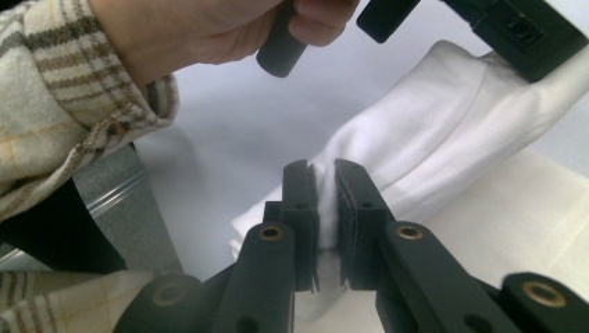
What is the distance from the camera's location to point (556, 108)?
0.376 feet

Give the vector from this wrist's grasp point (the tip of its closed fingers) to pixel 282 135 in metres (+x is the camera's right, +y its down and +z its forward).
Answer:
(-0.018, -0.032, 0.142)

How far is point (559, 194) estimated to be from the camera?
0.171 meters

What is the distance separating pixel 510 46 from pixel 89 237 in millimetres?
441

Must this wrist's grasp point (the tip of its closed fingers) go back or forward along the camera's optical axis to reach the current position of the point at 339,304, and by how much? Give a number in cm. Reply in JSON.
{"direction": "forward", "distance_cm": 4.8}

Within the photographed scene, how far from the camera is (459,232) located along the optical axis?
170 millimetres

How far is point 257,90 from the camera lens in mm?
306

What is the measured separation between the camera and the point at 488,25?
0.131m

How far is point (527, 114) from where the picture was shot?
10.6 centimetres

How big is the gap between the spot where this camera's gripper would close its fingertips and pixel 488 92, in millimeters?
74

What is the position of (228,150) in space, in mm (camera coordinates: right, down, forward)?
(-56, -13, 258)

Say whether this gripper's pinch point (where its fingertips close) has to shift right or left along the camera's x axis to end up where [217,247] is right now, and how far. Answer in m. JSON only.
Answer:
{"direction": "left", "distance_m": 0.059}

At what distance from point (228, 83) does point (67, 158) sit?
0.605 ft

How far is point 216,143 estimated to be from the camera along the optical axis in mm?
268

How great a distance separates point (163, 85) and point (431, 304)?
0.677ft

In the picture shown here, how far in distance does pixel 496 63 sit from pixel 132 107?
0.611ft

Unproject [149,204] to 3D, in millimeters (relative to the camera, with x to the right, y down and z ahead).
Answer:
(-566, 152, 1177)

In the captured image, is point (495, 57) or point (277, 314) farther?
point (495, 57)

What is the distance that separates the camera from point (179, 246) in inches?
8.20

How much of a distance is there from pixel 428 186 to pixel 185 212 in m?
0.180

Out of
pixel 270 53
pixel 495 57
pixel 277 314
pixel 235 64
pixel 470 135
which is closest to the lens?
pixel 277 314

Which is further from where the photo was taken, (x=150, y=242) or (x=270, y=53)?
(x=150, y=242)

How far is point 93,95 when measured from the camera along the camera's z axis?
0.165 m

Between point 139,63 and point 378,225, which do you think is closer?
point 378,225

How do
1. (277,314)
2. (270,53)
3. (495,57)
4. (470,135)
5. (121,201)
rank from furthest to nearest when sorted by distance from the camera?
(121,201) → (270,53) → (495,57) → (470,135) → (277,314)

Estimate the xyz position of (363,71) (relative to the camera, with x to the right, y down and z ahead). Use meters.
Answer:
(0.066, -0.090, 0.288)

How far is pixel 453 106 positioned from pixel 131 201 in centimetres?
131.8
